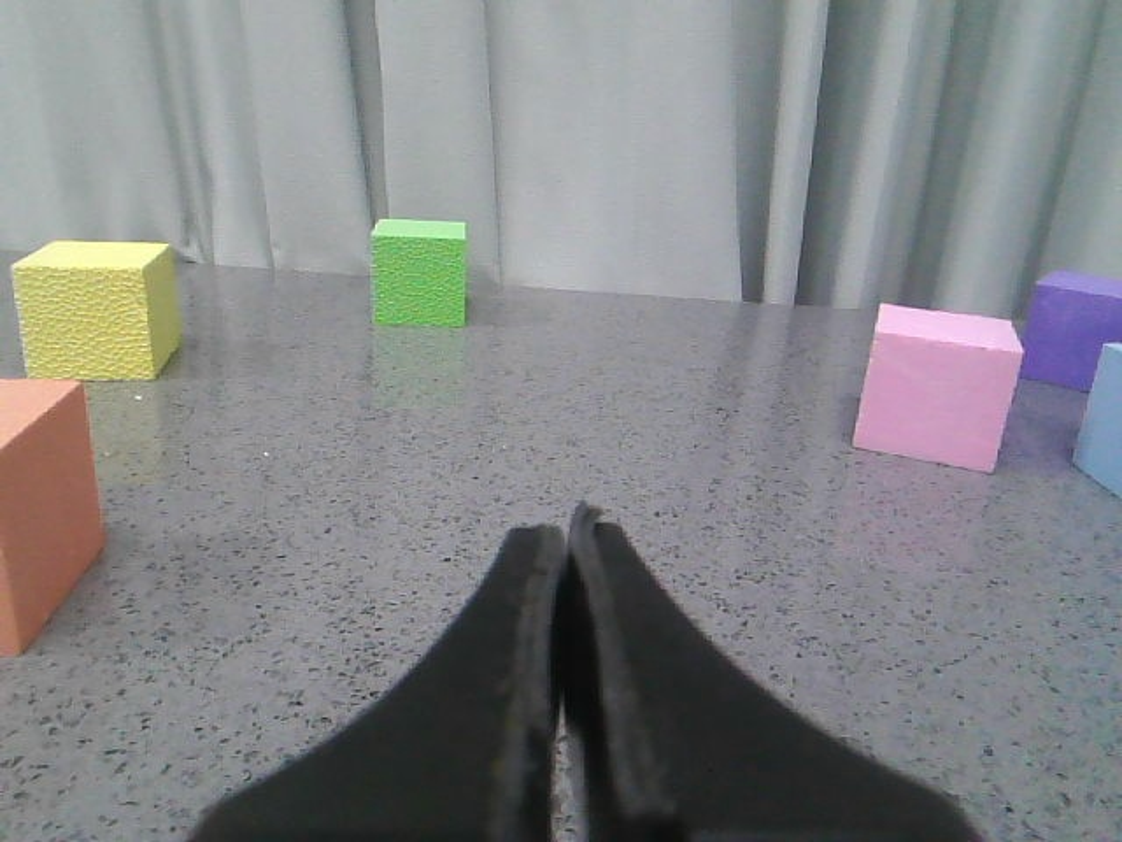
<question>Suppose someone insists the yellow cube at [95, 302] is not closer to the camera than the orange cube at [53, 535]. Are they wrong or right?</question>
<answer>right</answer>
<question>If the yellow cube at [95, 302] were moved to exactly where the orange cube at [53, 535] is, would it look smaller in the photo?</question>
<answer>no</answer>
<question>Say the yellow cube at [95, 302] is blown leftward. Does it drift toward the middle or the edge of the image?</question>
<answer>the edge</answer>
<question>Should a planner that only sees the right half of the picture be able to grasp the blue block at [1096, 439]?</question>
<answer>yes</answer>
<question>Suppose the pink cube at [940, 378] stays put and the orange cube at [53, 535] gets nudged away from it. Seen from the camera, does the orange cube at [53, 535] slide left or right?</question>
<answer>left</answer>
<question>Would a person facing the camera see the yellow cube at [95, 302] to the right of the green cube at [418, 267]?</question>
<answer>yes</answer>
